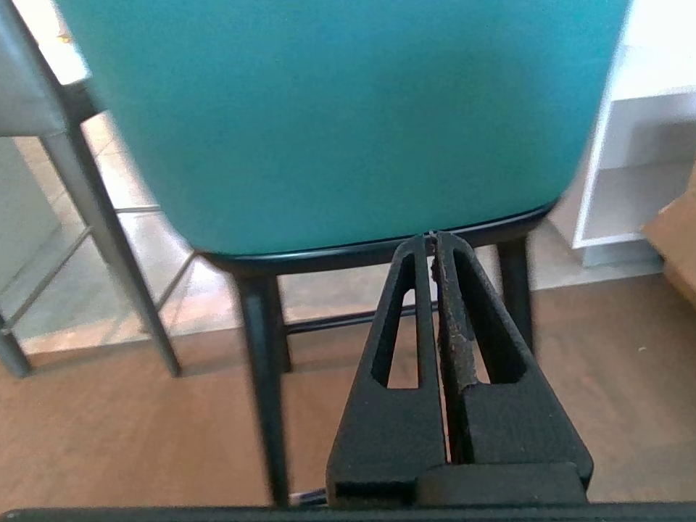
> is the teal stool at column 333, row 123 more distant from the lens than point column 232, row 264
No.
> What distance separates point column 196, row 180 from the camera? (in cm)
It's about 31.6 centimetres away.
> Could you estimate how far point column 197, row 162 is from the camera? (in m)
About 0.305 metres from the camera.
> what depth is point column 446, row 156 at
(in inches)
About 12.3 inches from the camera.
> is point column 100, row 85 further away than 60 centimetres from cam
No.
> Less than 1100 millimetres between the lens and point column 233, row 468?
Yes.
